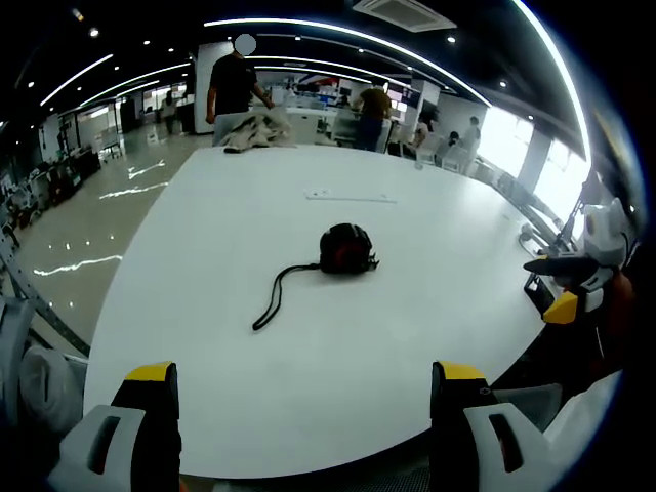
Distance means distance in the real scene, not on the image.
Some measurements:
How distant is point 496,239 from point 345,443? No need to be exact.
=> 86 cm.
Is it more than 30 cm from the camera to point 418,291? (Y/N)
=> Y.
What depth does the camera see point 491,234 at? No need to be exact.
=> 65 cm.
